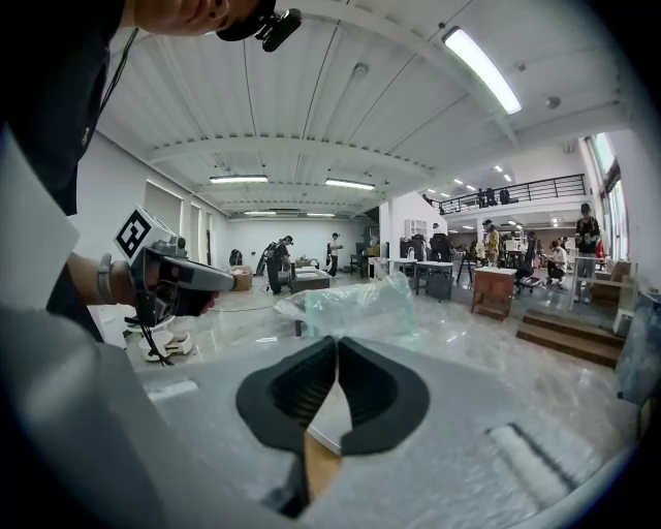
> I want the depth gap: how far behind pixel (221, 367) is pixel (274, 300) (feet)?
7.3
> Find the depth of pixel (389, 215). In feet, please.
15.0
> What's the depth of pixel (268, 194) in this frame (feet)?
14.5
> dist pixel (221, 367) to pixel (422, 256) (feet)?
16.4
> Which one's further back, pixel (365, 256) or pixel (422, 256)?
pixel (365, 256)
> How far does pixel (235, 308) lie from the point of view of this shot (feet)?
9.3
